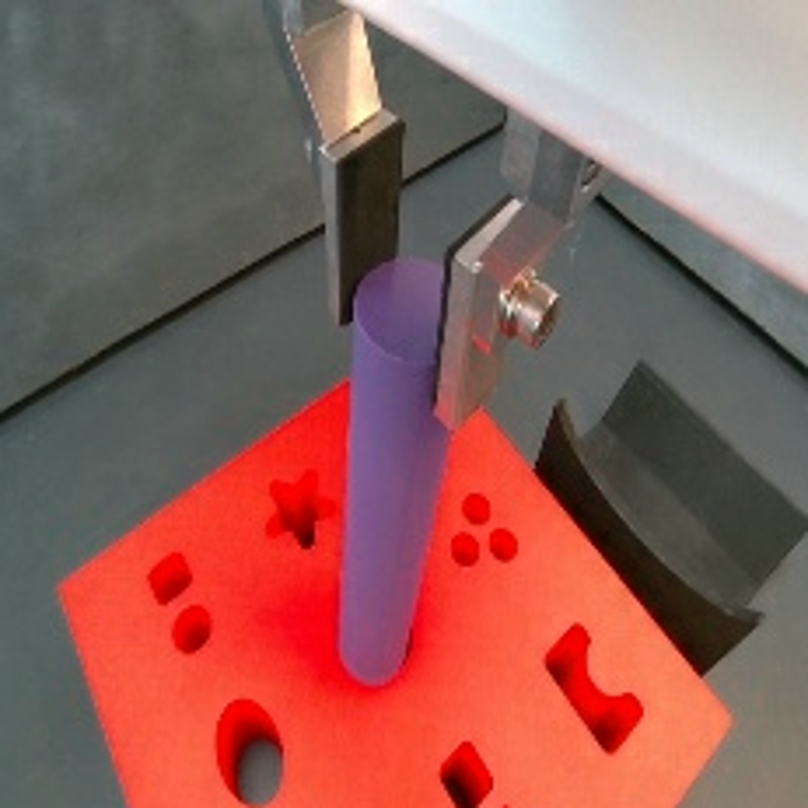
How about the purple cylinder, does it exceed 0.6in across? True or false?

true

